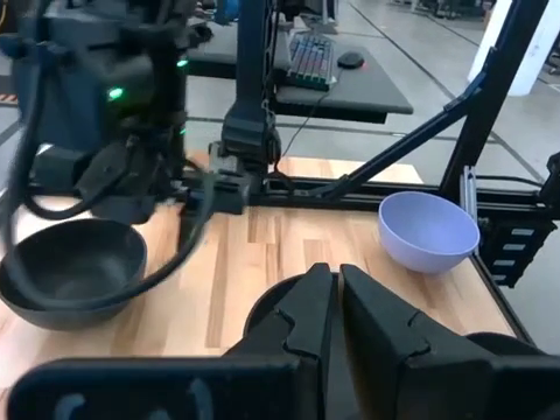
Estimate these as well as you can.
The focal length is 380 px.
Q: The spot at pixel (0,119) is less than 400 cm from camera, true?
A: yes
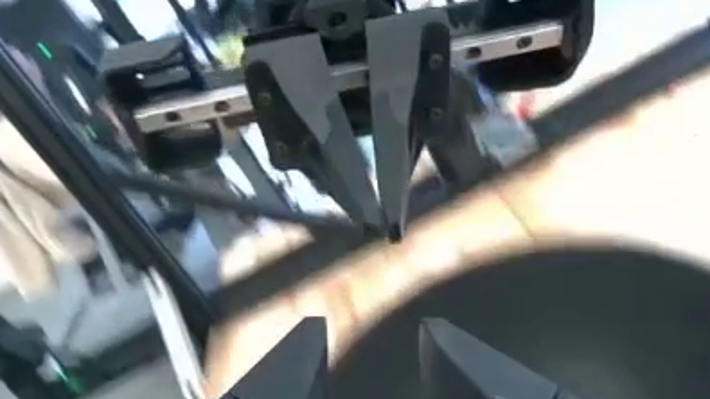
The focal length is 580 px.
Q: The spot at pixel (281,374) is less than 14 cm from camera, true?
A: yes
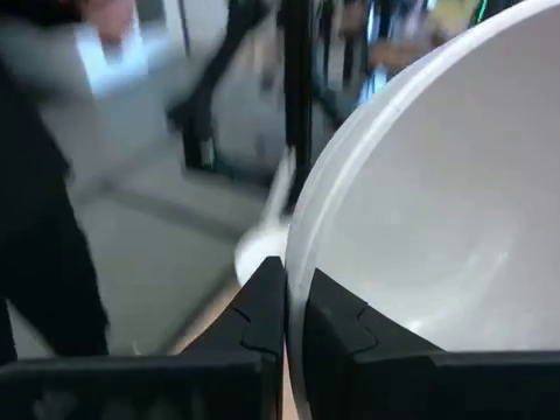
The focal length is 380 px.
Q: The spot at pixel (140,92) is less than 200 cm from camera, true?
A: no
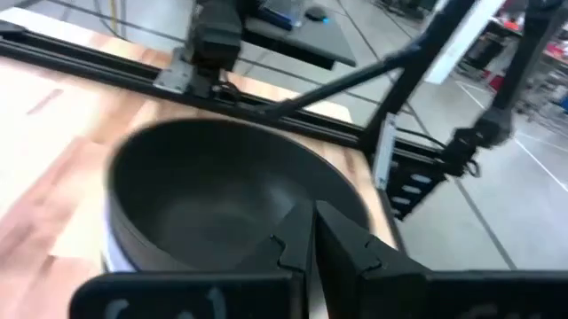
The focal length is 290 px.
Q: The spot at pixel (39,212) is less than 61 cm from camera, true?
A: yes
